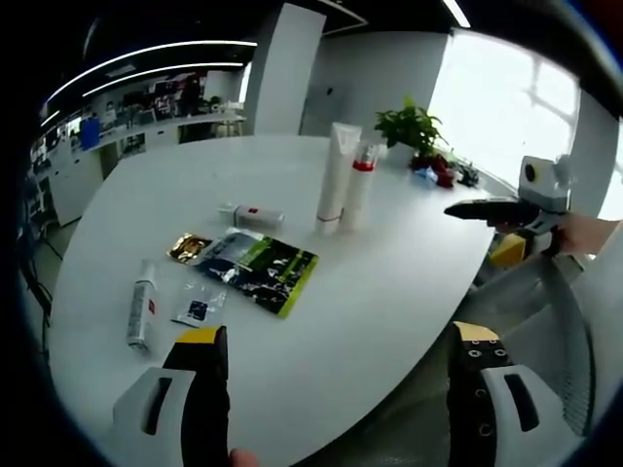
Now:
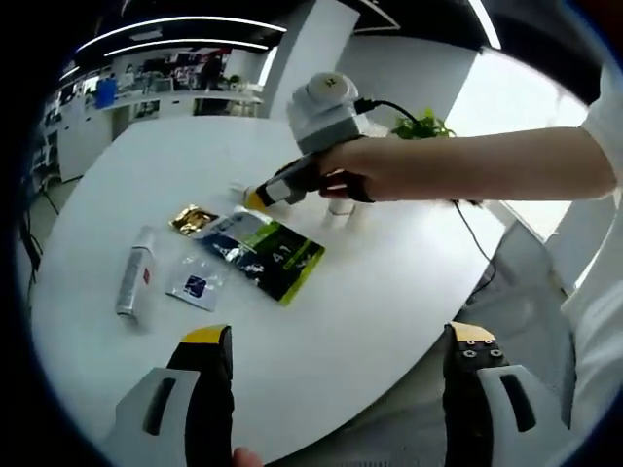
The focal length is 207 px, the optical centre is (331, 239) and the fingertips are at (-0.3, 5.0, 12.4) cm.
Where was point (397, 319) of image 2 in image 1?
[398, 317]
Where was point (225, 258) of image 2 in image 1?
[222, 280]
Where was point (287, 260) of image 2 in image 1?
[282, 273]
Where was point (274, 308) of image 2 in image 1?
[273, 322]
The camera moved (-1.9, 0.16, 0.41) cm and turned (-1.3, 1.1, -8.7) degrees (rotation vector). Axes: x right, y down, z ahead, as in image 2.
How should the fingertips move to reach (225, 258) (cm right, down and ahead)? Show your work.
In image 1: (222, 280)
Lens distortion: too large to triangulate
Depth by eye ≈ 22.3 cm
Right of the camera ≈ -12.8 cm
Down from the camera ≈ 2.2 cm
From the fingertips = (right, down, depth) − fingertips = (-12.8, 2.2, 22.3) − (-0.3, 5.0, 12.4) = (-12.5, -2.8, 9.9) cm
Would the fingertips close on that exact spot? no
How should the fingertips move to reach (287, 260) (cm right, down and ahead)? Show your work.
In image 1: (282, 273)
Lens distortion: too large to triangulate
Depth by eye ≈ 25.9 cm
Right of the camera ≈ -5.7 cm
Down from the camera ≈ 2.6 cm
From the fingertips = (right, down, depth) − fingertips = (-5.7, 2.6, 25.9) − (-0.3, 5.0, 12.4) = (-5.4, -2.4, 13.5) cm
Would the fingertips close on that exact spot? no
